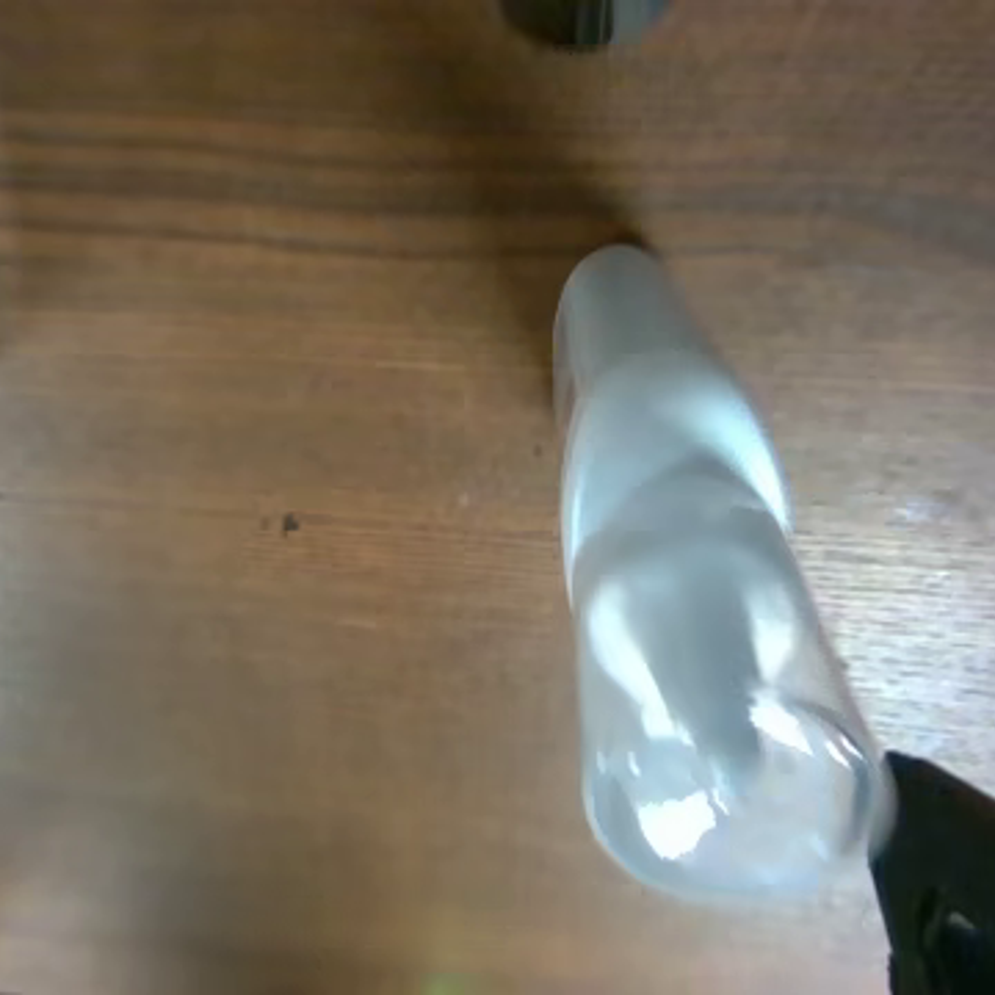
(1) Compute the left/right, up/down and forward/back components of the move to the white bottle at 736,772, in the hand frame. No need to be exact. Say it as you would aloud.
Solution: Thirty-seven millimetres to the right, eight millimetres up, two millimetres back
